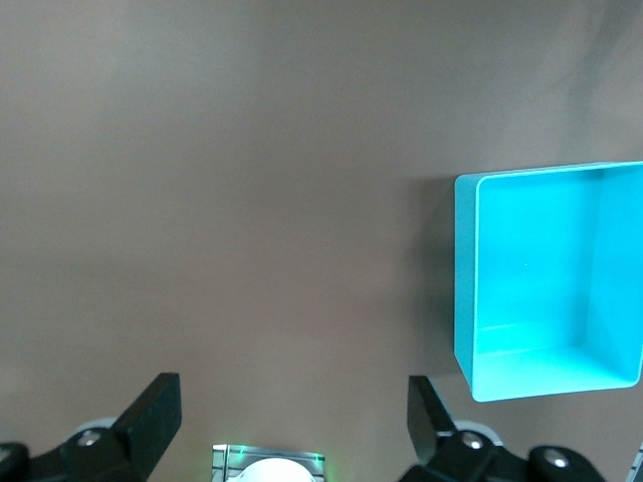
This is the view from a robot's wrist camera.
The estimated depth of the point at (x=337, y=313) from the camera is 615 millimetres.
From the viewpoint of this photo, the point at (x=499, y=263) is 599 millimetres away.
Looking through the camera, the point at (x=44, y=407) is about 642 millimetres away.
From where the picture was taken, the point at (x=296, y=38) is about 514 millimetres away.
The z-distance from the camera to the point at (x=113, y=286) is 594 millimetres.
The actual distance between the point at (x=337, y=313) and the point at (x=193, y=26) is close to 453 millimetres.
Along the camera's viewing axis, the point at (x=568, y=382) is 558 millimetres out.
